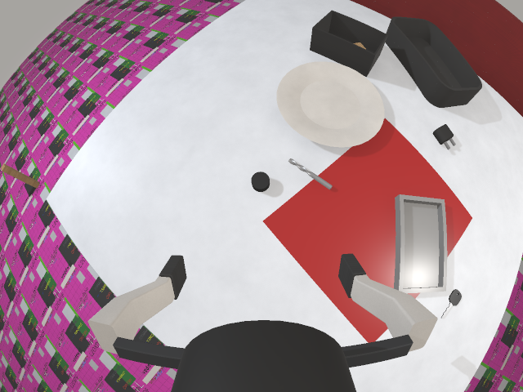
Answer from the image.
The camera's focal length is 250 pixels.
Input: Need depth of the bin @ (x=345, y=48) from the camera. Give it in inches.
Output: about 16.7 inches
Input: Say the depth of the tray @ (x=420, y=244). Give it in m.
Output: about 0.348 metres
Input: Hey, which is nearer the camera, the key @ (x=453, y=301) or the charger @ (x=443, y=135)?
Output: the key
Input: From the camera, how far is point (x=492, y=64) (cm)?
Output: about 40.0 centimetres
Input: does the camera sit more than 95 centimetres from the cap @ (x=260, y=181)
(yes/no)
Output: no
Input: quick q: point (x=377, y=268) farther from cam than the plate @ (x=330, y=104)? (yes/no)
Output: no
